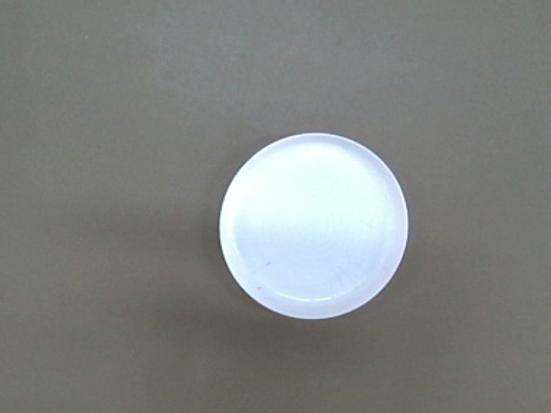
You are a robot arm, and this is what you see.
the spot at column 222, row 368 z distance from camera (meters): 0.58
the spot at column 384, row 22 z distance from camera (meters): 0.54
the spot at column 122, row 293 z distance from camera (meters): 0.57
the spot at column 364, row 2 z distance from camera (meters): 0.54
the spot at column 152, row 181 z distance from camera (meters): 0.56
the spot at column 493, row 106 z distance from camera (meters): 0.56
